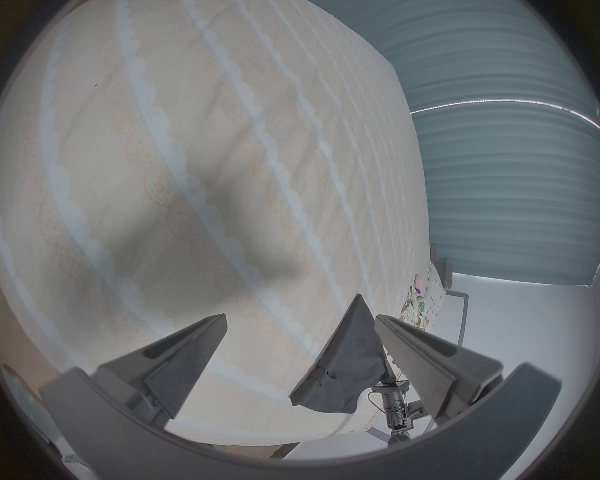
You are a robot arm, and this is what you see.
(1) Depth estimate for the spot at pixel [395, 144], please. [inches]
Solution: That's 15.2 inches.
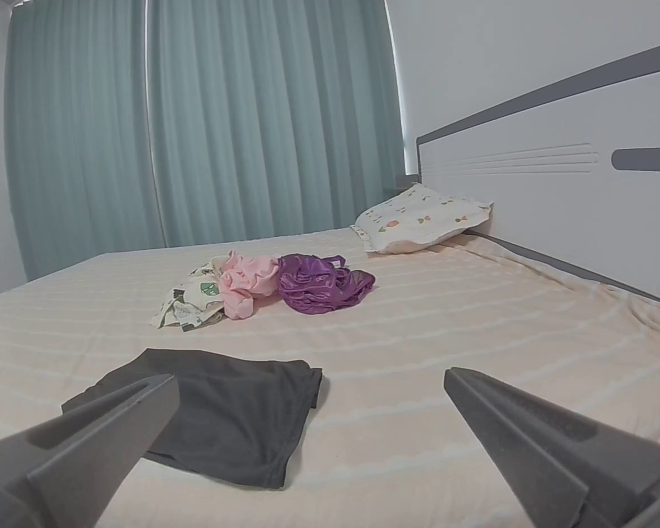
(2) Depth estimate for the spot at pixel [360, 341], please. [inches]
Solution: That's 19.5 inches.
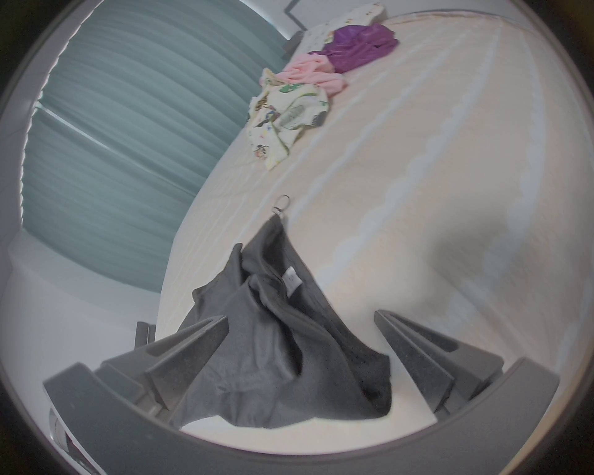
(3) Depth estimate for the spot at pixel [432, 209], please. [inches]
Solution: That's 3.2 inches.
